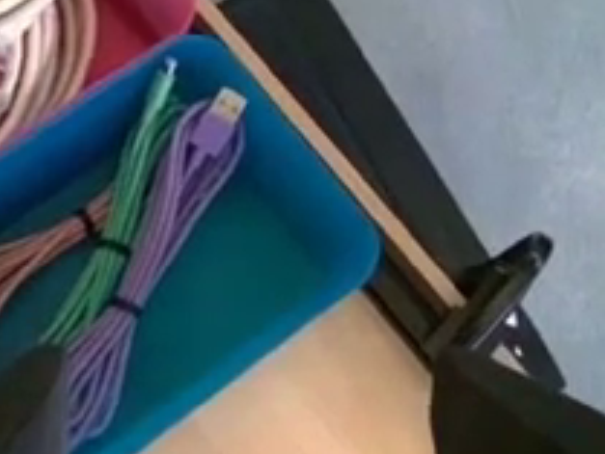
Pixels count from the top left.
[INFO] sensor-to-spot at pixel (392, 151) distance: 86.4 cm.
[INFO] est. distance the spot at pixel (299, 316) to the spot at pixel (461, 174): 106.6 cm.
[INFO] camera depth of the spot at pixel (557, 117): 147.3 cm.
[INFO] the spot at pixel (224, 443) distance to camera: 41.1 cm.
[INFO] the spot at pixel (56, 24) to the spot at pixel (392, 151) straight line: 50.6 cm.
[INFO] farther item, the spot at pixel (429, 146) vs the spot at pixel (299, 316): The spot at pixel (429, 146).
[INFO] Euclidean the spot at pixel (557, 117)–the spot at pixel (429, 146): 20.9 cm.
